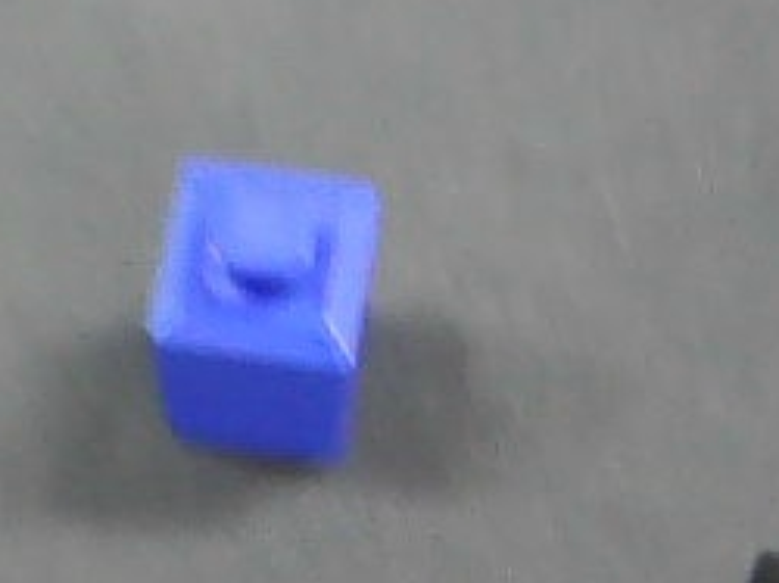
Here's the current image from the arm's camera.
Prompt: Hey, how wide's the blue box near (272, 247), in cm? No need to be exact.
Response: 5 cm

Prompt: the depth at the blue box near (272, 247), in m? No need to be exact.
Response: 0.33 m

